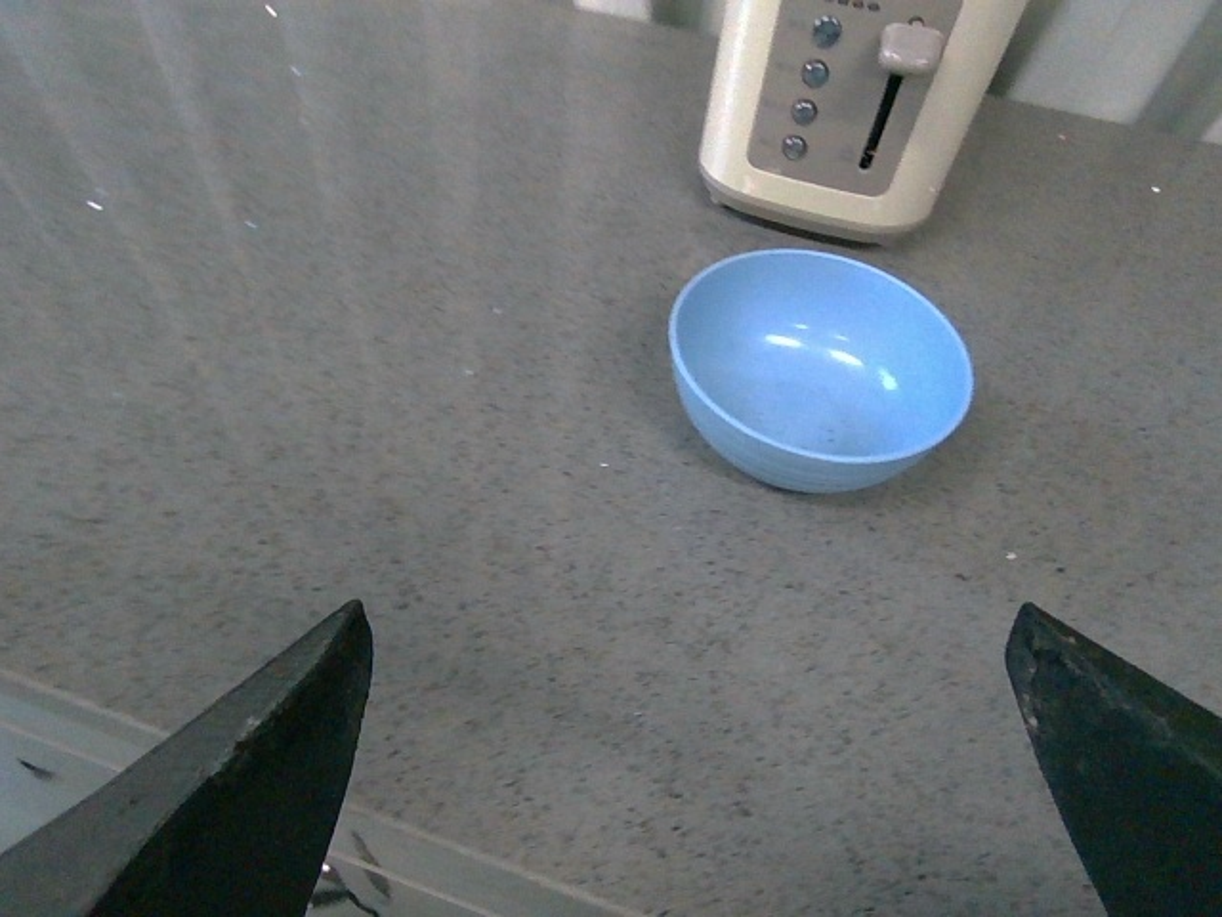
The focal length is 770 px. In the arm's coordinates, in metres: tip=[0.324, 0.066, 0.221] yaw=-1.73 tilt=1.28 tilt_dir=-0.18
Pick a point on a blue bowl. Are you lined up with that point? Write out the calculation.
Blue bowl: pixel (821, 373)
Where the gripper would land if lowered straight down: below the image
Error right in the image ≈ 0.114 m
Error up in the image ≈ 0.247 m
Image right, in the arm's axes = (cos(yaw), sin(yaw)) = (cos(-1.73), sin(-1.73)) = (-0.159, -0.987)
Image up, in the arm's axes = (-sin(yaw), cos(yaw)) = (0.987, -0.159)
Move = error right × image right + error up × image up = 0.114 × (-0.159, -0.987) + 0.247 × (0.987, -0.159) = (0.226, -0.152) m
New position = tip + move = (0.324, 0.066) + (0.226, -0.152) = (0.550, -0.086) m
Distance to move = √(0.226² + (-0.152)²) = 0.272 m
Lined up (within 0.02 m)? 0.272 ≥ 0.02, so no
